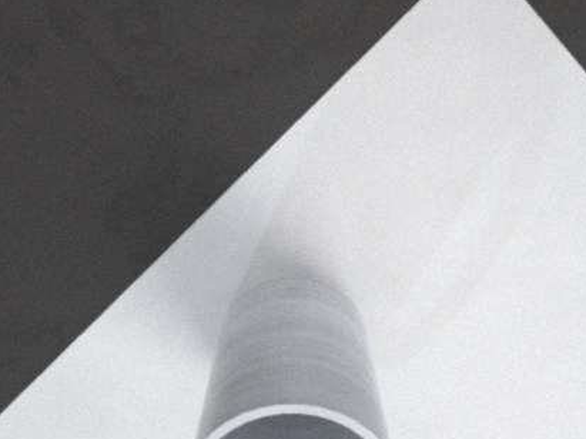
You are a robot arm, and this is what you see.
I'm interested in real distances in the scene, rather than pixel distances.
A straight line from point x=190, y=117 to point x=119, y=186 would be 4.1 cm long.
The distance separating point x=244, y=7 and point x=377, y=116 is roughly 6.4 cm.
In this image, the depth of point x=190, y=117 is roughly 23.3 cm.
Going straight from point x=331, y=187 to point x=230, y=4 covers 8.0 cm.
Along the camera's viewing axis, point x=377, y=116 is 23.2 cm out.
The image puts point x=464, y=241 at a depth of 25.0 cm.
